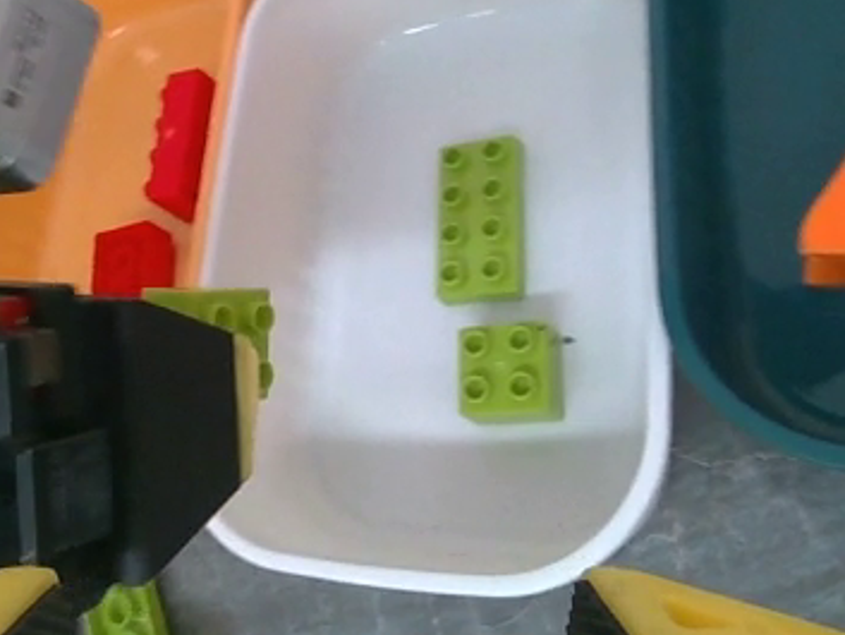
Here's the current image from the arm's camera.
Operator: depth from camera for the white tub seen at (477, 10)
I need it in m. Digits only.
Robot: 0.390
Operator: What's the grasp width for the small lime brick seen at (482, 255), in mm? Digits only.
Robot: 32
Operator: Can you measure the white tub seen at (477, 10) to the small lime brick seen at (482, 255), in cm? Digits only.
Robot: 11.0
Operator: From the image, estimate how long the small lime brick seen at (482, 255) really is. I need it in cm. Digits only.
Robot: 6.3
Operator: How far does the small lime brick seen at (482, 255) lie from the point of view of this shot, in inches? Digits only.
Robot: 13.8
